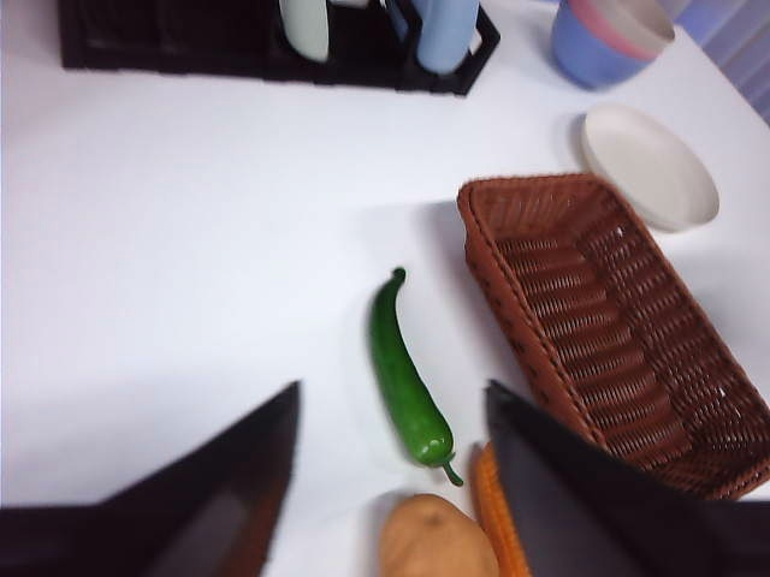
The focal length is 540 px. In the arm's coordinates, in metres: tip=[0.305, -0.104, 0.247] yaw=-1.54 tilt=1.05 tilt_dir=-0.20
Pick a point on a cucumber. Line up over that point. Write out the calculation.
Cucumber: at (403, 378)
Spot straight below the gripper: (244, 570)
Gap right in the picture ≈ 0.082 m
Gap up in the picture ≈ 0.116 m
Picture right, in the arm's axes = (cos(yaw), sin(yaw)) = (cos(-1.54), sin(-1.54)) = (0.031, -1.000)
Picture up, in the arm's axes = (-sin(yaw), cos(yaw)) = (1.000, 0.031)
Move = gap right × picture right + gap up × picture up = 0.082 × (0.031, -1.000) + 0.116 × (1.000, 0.031) = (0.119, -0.078) m
Goal = tip + move = (0.305, -0.104) + (0.119, -0.078) = (0.424, -0.182) m
Length of the move = √(0.119² + (-0.078)²) = 0.142 m
Lined up to begin with (within 0.02 m)? 0.142 ≥ 0.02, so no
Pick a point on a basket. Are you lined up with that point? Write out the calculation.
Basket: at (614, 338)
Spot straight below the gripper: (244, 570)
Gap right in the picture ≈ 0.281 m
Gap up in the picture ≈ 0.193 m
Picture right, in the arm's axes = (cos(yaw), sin(yaw)) = (cos(-1.54), sin(-1.54)) = (0.031, -1.000)
Picture up, in the arm's axes = (-sin(yaw), cos(yaw)) = (1.000, 0.031)
Move = gap right × picture right + gap up × picture up = 0.281 × (0.031, -1.000) + 0.193 × (1.000, 0.031) = (0.202, -0.275) m
Goal = tip + move = (0.305, -0.104) + (0.202, -0.275) = (0.507, -0.379) m
Length of the move = √(0.202² + (-0.275)²) = 0.341 m
Lined up (within 0.02 m)? 0.341 ≥ 0.02, so no
